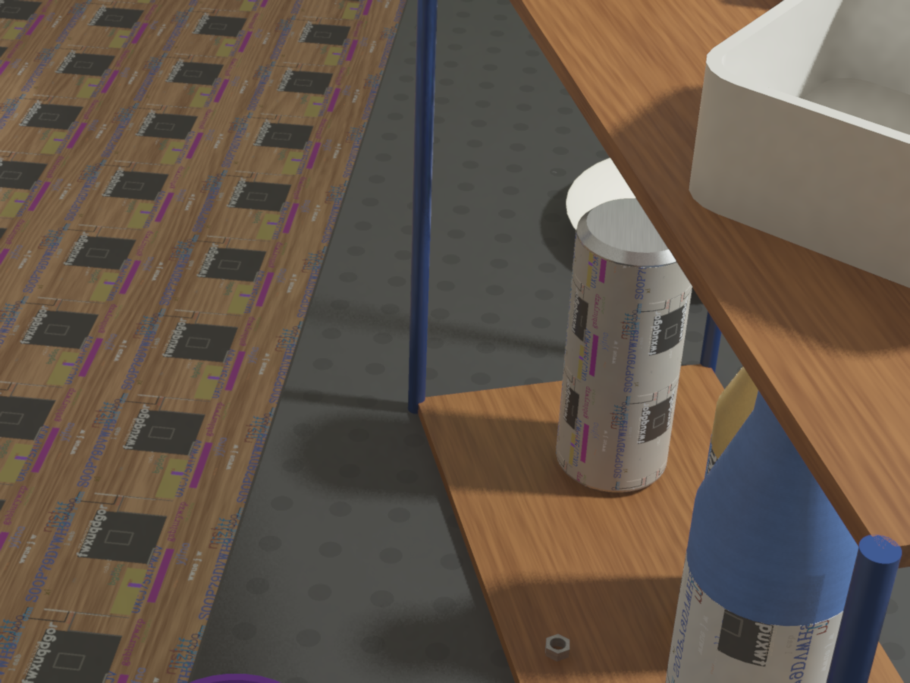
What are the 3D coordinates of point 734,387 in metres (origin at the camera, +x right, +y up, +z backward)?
(0.108, -0.018, -0.635)

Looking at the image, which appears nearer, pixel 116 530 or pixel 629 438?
pixel 629 438

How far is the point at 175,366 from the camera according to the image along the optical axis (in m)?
2.055

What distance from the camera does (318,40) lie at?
9.262 ft

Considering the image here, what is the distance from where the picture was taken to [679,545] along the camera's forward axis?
2.441ft

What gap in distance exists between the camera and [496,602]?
2.331ft

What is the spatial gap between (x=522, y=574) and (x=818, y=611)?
8.02 inches

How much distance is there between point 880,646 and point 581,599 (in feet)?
0.420

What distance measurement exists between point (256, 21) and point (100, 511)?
4.218ft

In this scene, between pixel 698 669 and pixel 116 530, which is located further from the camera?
pixel 116 530

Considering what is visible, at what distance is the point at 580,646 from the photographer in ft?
2.267

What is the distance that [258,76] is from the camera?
2706mm

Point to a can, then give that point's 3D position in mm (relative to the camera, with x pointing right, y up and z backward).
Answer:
(620, 350), at (73, -4, -719)

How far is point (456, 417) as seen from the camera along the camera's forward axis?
814mm

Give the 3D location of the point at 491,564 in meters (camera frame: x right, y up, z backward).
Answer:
(0.016, -0.099, -0.730)

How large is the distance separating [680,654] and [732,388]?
0.111m

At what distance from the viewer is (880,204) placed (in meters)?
0.415

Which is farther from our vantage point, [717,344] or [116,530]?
[116,530]
